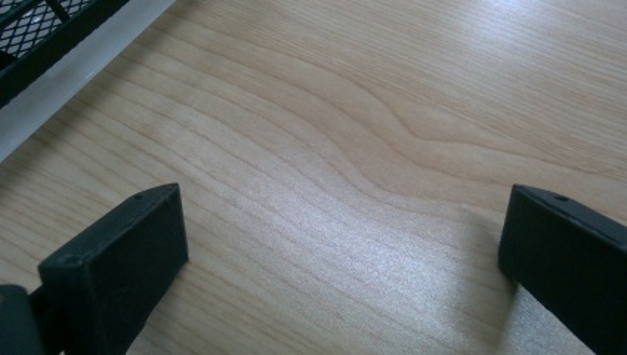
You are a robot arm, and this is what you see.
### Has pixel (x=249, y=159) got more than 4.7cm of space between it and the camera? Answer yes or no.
Yes.

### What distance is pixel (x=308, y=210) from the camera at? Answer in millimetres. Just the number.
105

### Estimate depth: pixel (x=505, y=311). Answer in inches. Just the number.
3.6

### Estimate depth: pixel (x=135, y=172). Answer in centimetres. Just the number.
11.2

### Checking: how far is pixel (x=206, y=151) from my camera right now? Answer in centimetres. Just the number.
11.5

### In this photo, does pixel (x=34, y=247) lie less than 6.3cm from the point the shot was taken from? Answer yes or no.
No.

